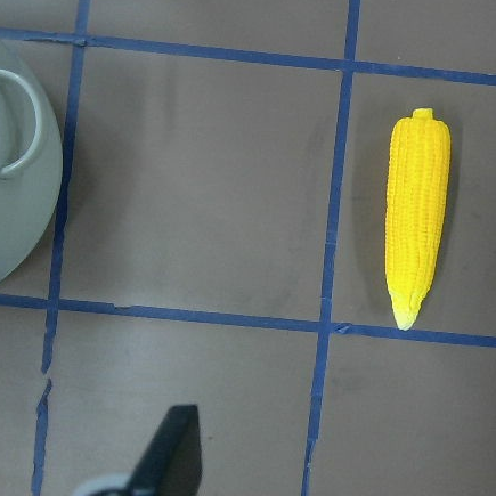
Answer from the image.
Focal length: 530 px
The corn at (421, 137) is located 32 centimeters from the end effector's fingertips.
